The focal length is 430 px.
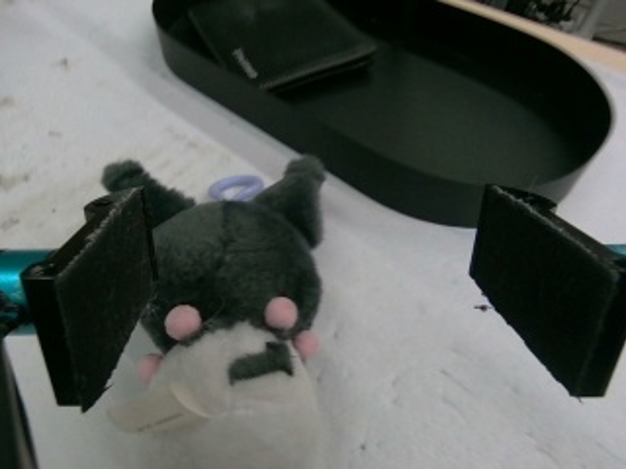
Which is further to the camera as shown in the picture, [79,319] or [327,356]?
[327,356]

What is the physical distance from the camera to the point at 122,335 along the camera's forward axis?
0.085m

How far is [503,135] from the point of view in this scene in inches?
10.08

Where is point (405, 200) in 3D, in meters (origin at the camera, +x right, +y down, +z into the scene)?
(0.044, -0.016, 0.209)

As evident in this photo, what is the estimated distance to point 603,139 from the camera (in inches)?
8.54

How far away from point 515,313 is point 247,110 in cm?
18.6

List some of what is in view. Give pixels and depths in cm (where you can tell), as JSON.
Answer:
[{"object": "plush toy", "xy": [231, 294], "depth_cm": 12.1}, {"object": "purple ring", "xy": [237, 184]}]

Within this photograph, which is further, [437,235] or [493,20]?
[493,20]

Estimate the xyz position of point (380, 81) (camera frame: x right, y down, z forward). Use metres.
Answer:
(0.043, -0.100, 0.282)

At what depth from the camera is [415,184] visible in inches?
7.84

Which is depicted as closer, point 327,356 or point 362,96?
point 327,356

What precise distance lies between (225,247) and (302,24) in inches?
8.50

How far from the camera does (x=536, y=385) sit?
0.551 ft

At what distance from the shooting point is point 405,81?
0.284 meters

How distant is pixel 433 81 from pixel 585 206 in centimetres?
12.0

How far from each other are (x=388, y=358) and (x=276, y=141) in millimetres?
130

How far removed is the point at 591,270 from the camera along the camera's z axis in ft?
0.247

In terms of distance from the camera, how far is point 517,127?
0.261 metres
